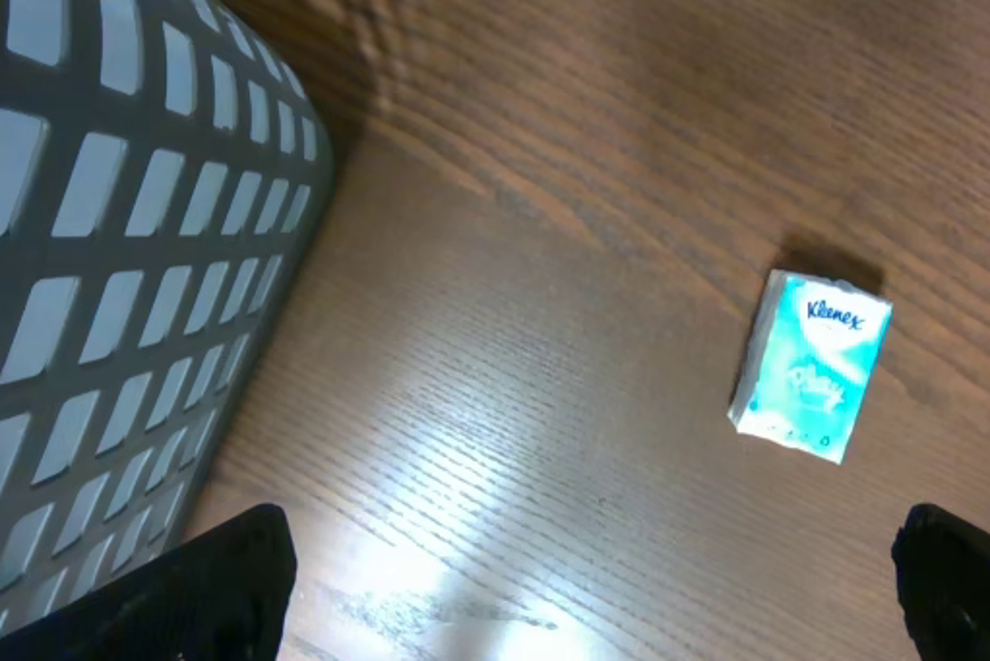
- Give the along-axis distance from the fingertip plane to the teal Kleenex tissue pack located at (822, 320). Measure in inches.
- Around 6.8 in forward.
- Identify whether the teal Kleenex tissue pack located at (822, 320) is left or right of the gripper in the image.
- Going by the photo, right.
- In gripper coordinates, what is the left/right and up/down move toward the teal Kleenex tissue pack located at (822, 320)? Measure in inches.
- You'd move 4.0 in right and 1.9 in down.
